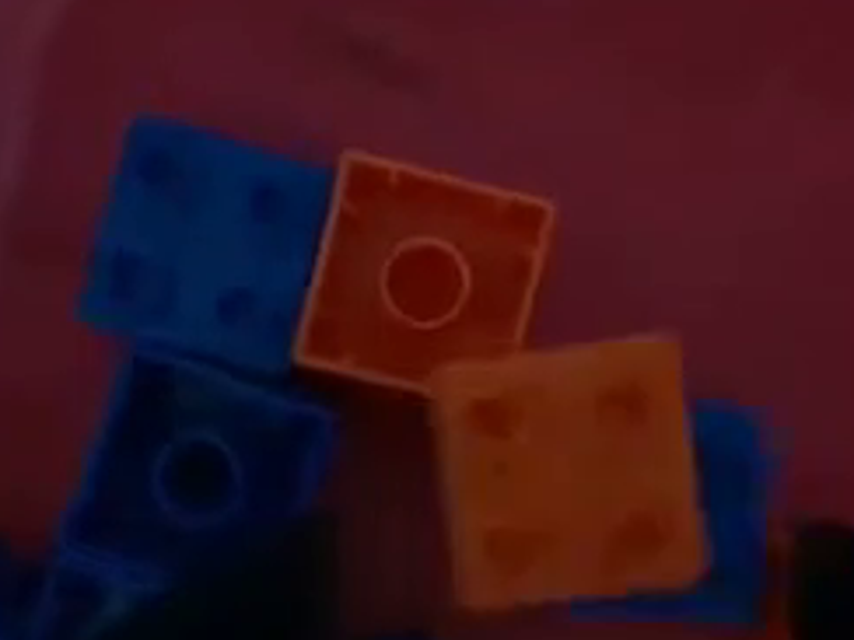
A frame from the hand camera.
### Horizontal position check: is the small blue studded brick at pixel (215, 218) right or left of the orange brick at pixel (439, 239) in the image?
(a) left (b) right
a

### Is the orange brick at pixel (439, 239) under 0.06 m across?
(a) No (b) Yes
b

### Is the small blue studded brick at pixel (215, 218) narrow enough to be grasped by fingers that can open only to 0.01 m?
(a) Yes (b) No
b

